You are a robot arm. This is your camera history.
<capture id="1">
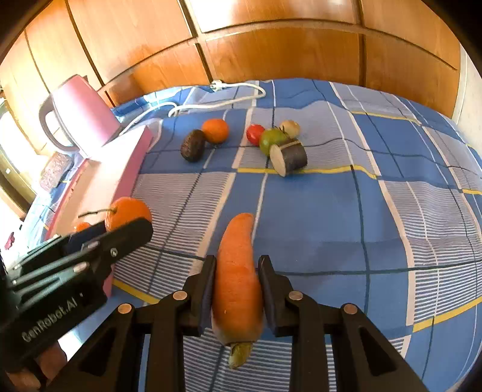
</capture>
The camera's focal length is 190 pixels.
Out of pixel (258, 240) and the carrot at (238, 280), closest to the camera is the carrot at (238, 280).
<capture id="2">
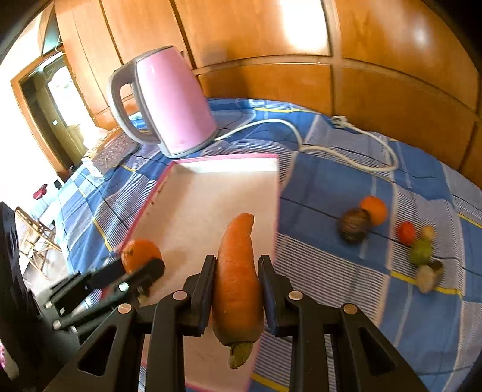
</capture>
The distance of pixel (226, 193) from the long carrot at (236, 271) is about 179 mm.
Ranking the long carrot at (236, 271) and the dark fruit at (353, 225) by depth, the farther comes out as the dark fruit.
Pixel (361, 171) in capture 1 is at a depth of 160 mm.
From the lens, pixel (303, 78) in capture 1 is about 317 mm away.
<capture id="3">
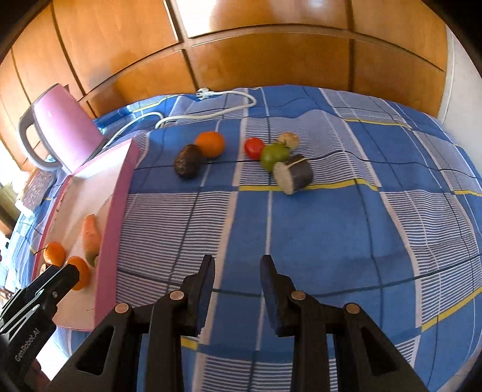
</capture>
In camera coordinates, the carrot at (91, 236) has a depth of 155 mm.
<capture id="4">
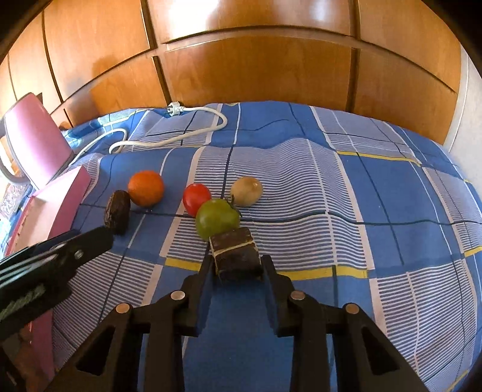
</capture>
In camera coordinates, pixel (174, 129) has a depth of 264 mm.
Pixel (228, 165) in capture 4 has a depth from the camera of 193 mm.
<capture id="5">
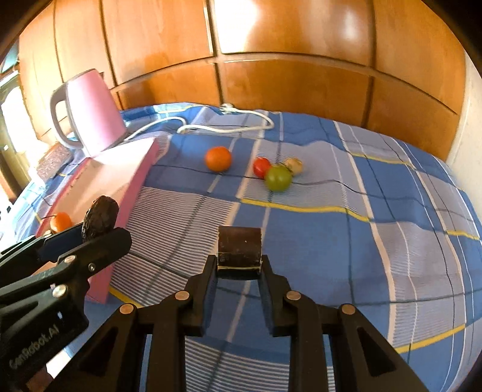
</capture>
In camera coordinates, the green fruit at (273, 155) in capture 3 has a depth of 184 mm.
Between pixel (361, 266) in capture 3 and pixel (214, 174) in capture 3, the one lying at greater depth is pixel (214, 174) in capture 3.
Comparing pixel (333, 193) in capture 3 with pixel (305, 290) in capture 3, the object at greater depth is pixel (333, 193) in capture 3.
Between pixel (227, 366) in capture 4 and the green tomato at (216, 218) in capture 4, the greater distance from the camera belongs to the green tomato at (216, 218) in capture 4.
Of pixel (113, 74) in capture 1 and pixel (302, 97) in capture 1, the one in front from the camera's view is pixel (302, 97) in capture 1.
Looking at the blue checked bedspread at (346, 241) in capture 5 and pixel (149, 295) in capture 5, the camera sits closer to pixel (149, 295) in capture 5.
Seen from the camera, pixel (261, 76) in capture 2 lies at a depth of 356 mm.
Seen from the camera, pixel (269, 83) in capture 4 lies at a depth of 289 mm.
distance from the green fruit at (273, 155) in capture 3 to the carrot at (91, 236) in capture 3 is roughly 216 mm
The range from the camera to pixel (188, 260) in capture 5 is 167 mm.
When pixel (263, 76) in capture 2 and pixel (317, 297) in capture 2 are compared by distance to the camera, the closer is pixel (317, 297) in capture 2.
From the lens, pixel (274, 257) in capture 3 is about 143 mm away.
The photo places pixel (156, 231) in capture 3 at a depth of 178 mm.
